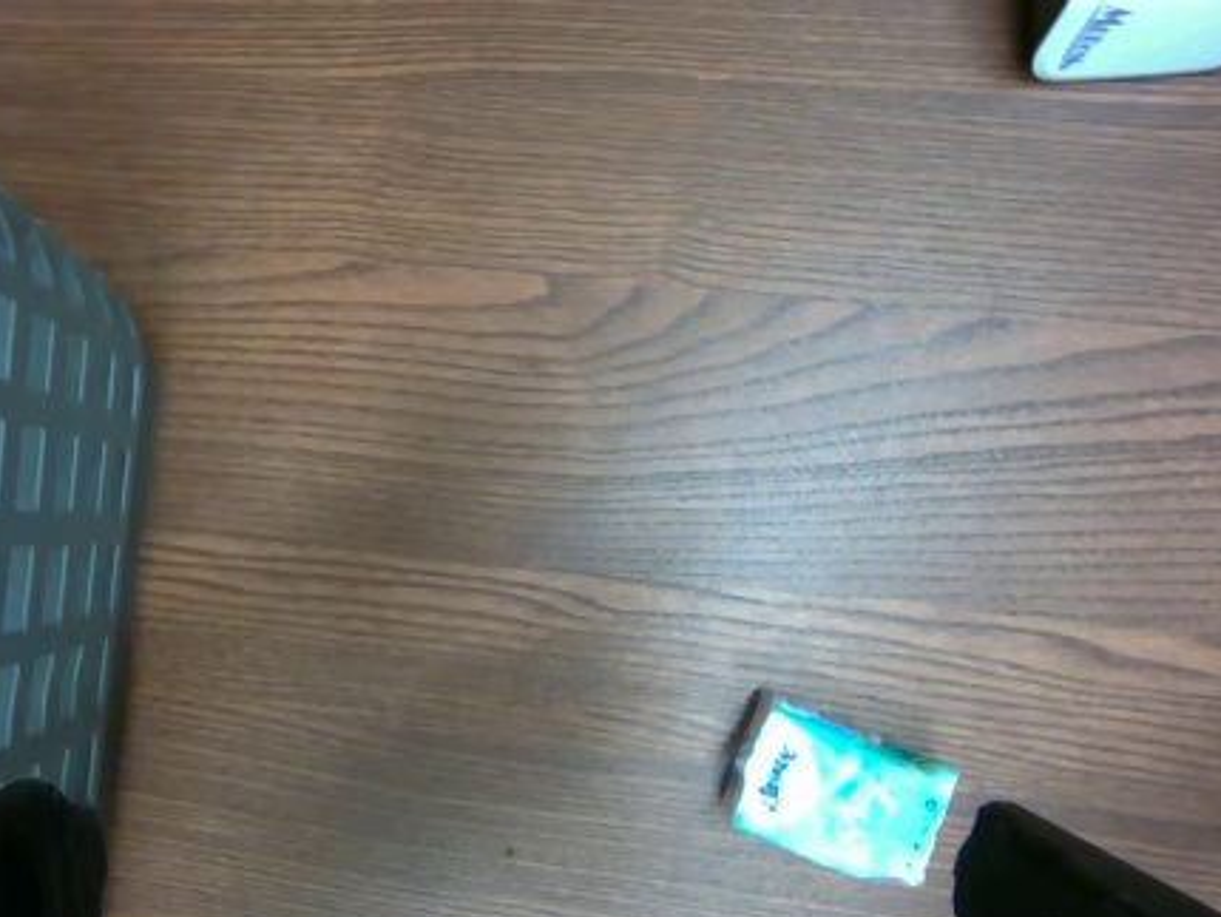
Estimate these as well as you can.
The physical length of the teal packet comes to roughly 77 millimeters.
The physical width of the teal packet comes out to 49 millimeters.
